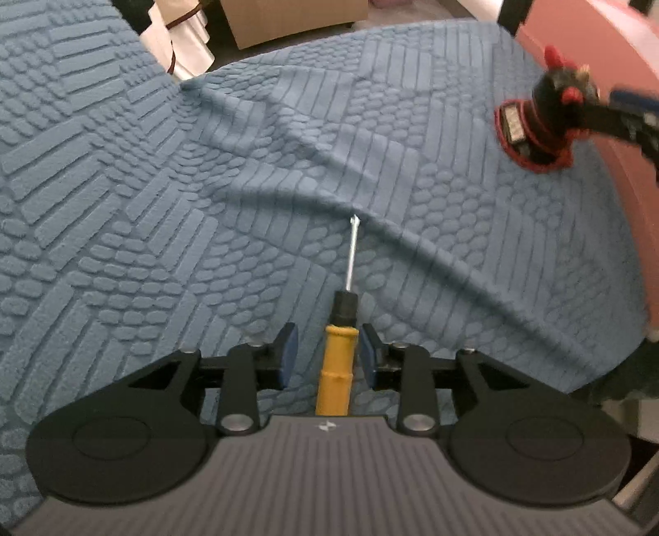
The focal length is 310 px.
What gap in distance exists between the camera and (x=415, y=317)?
188 mm

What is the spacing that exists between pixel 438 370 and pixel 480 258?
0.127 m

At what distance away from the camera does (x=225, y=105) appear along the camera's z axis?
23.7 centimetres

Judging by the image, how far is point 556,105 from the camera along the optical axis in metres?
0.148

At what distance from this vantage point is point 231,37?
0.729 metres

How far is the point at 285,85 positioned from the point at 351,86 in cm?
5.8

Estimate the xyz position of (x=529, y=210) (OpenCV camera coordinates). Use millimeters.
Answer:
(151, -35, 195)

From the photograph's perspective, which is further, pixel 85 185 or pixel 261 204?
pixel 261 204

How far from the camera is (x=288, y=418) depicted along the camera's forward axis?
62 mm

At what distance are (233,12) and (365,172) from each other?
0.751 meters

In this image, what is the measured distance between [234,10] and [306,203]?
0.755m

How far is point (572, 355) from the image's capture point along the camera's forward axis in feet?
0.544

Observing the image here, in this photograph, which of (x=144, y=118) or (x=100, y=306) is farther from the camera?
(x=144, y=118)

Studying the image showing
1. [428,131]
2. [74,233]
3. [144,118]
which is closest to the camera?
[74,233]

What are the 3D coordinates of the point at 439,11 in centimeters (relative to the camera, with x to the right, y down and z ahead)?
(39.8, -88.5, 79.3)

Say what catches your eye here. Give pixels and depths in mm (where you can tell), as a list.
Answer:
- blue textured cover (165, 206): 188 mm
- pink box (633, 189)
- yellow-handled screwdriver (339, 363): 142 mm

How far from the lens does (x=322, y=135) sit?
0.224m

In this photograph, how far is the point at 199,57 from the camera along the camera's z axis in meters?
0.469
